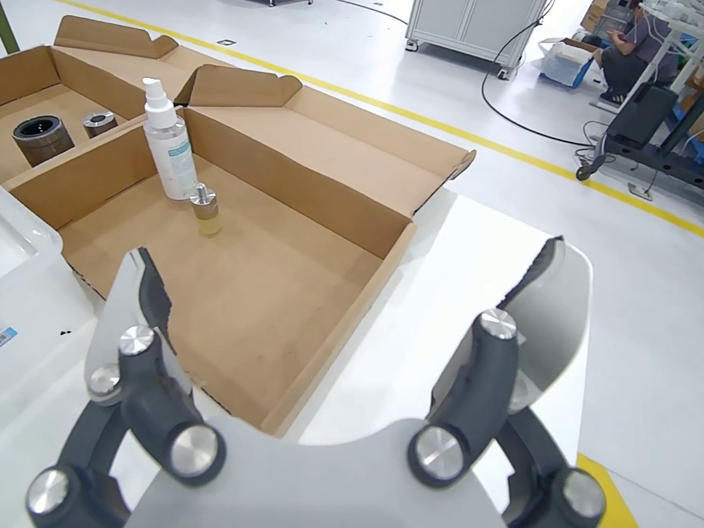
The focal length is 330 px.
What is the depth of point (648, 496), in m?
0.708
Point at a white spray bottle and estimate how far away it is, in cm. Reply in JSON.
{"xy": [165, 128], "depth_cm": 32.2}
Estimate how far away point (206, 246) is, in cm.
35.1
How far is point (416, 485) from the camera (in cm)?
5.3
